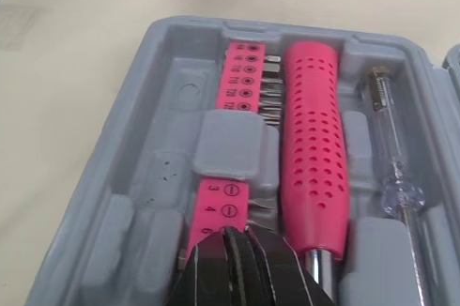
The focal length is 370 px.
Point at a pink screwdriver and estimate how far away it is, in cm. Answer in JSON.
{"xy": [315, 197], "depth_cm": 11.0}
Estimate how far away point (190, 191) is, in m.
0.120
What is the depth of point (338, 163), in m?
0.118
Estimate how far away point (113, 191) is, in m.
0.114
